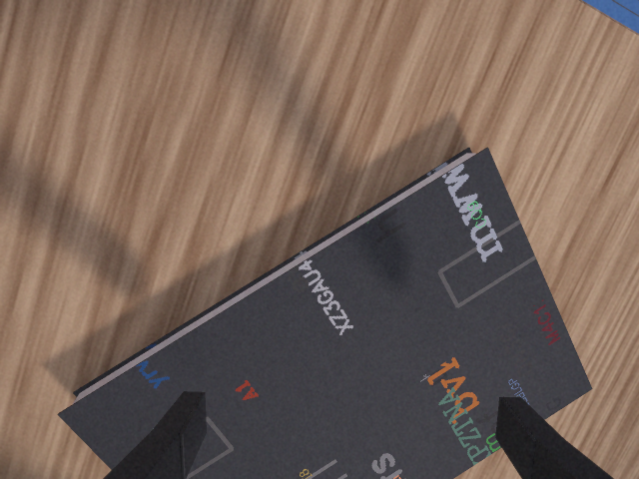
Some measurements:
Depth of the spot at pixel (x=106, y=253) from the viewer in centimetres?
Answer:
around 14.7 cm
depth of the book located at (x=360, y=347)
In centimetres, please.
Answer:
around 15.8 cm
I want to know how far the spot at pixel (x=491, y=391) is from the camera. In centimetres, please.
Answer:
around 17.4 cm
Find the real distance, not the image one, between the spot at pixel (x=491, y=391) and the book located at (x=360, y=347). In centimetres, please.
Answer:
around 6.5 cm
What's the distance from my viewpoint to the spot at pixel (x=429, y=263) in centimetres?
Answer:
around 15.5 cm
How far are the spot at pixel (x=106, y=253) and the spot at pixel (x=484, y=17) from each other in centimetres?
Answer:
around 16.6 cm
Is the spot at pixel (x=39, y=376) less than 21 cm from the camera? (yes/no)
Answer:
yes
